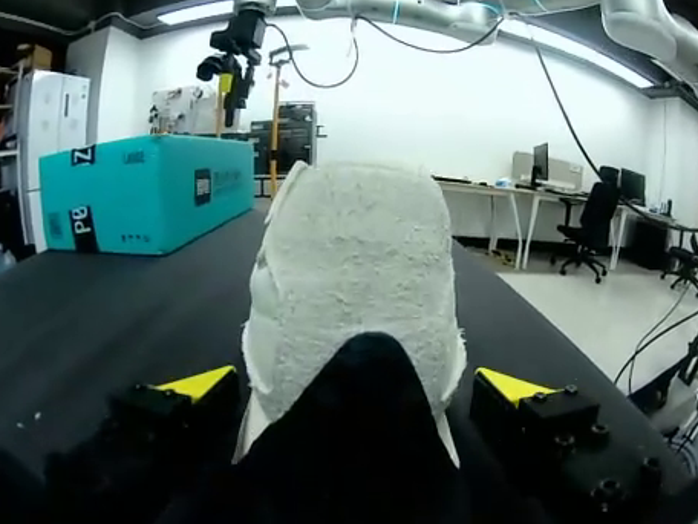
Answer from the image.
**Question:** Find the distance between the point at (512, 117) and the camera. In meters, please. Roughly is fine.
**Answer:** 2.87 m

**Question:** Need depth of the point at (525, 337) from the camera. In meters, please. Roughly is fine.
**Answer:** 0.22 m

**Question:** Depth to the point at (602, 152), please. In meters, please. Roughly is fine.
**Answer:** 2.86 m

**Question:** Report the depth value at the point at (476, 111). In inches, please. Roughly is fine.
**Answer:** 113 in

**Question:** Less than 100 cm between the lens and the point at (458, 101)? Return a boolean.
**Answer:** false

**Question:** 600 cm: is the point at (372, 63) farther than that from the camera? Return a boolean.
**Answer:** false

